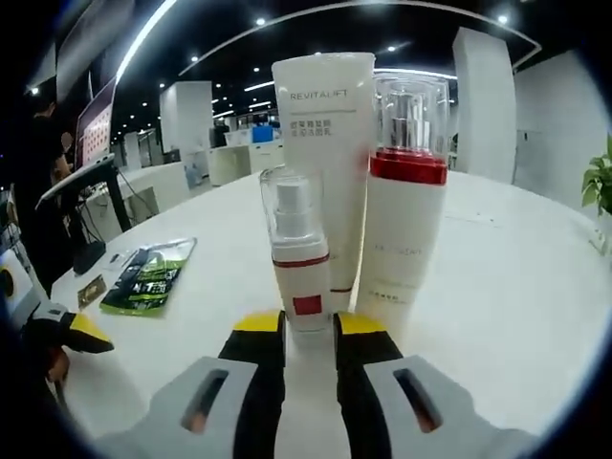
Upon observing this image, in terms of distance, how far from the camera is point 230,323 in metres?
0.152

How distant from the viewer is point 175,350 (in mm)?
117

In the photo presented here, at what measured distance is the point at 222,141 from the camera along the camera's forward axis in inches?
126.82

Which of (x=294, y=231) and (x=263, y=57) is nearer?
(x=294, y=231)

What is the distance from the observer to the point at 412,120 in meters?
0.073

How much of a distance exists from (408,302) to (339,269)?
0.050 meters

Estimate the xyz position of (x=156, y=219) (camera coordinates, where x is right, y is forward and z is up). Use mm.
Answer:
(-353, 367, 12)

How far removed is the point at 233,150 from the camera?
10.376 ft

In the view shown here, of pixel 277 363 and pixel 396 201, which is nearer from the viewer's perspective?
pixel 277 363

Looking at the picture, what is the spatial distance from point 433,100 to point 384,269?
0.089 metres

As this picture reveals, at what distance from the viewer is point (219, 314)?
0.161 metres

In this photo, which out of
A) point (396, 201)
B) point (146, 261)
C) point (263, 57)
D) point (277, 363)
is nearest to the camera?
point (277, 363)

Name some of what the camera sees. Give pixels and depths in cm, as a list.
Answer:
- red-collared pump bottle (402, 210): 8.5 cm
- small spray bottle (297, 258): 9.2 cm
- tall Revitalift tube (323, 143): 10.0 cm

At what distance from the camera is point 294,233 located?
90 mm

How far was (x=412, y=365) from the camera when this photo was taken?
0.171 ft

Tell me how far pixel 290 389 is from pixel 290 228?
10.9 centimetres

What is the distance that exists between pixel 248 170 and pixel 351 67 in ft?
11.659

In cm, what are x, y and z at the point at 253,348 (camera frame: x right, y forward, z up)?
(-2.3, 7.0, -5.1)
